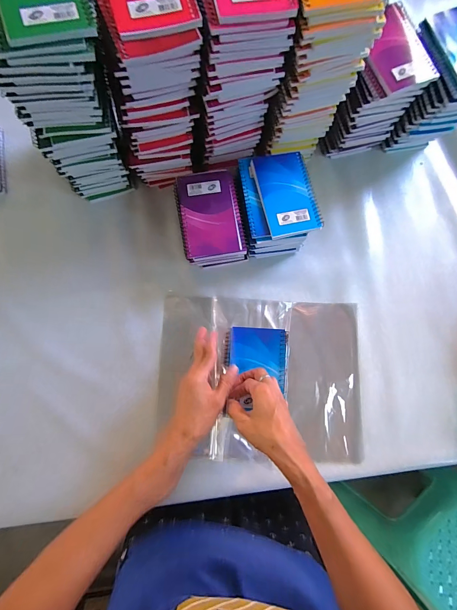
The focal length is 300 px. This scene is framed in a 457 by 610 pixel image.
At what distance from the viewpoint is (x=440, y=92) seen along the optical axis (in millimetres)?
444

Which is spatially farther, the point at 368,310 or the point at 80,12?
the point at 368,310

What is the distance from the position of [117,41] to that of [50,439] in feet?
1.756

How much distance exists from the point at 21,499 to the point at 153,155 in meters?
0.563

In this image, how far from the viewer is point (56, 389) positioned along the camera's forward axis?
1.604ft

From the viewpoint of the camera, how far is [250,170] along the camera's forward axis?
0.475m

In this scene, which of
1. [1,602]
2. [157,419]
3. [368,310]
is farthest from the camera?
[368,310]

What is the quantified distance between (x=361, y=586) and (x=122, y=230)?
558mm

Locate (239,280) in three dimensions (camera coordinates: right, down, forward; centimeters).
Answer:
(2.0, -4.3, 52.5)

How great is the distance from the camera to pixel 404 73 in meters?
0.421

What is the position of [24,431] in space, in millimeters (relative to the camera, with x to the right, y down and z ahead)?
(-325, 201, 477)

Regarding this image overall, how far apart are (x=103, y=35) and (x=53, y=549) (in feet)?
1.675

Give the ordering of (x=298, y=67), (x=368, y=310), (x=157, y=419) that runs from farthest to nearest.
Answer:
1. (x=368, y=310)
2. (x=157, y=419)
3. (x=298, y=67)

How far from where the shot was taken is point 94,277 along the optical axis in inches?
20.21

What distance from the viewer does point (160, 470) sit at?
1.136 feet

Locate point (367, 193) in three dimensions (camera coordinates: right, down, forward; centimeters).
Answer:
(26.0, -20.8, 56.2)

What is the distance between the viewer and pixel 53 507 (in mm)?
452

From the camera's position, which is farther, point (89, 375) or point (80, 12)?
point (89, 375)

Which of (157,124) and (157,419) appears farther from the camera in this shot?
(157,419)

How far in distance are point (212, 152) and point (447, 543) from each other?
97.6cm

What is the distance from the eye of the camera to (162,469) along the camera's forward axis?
347 mm

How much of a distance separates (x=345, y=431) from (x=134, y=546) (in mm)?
370

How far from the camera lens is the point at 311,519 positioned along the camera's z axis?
0.306 metres
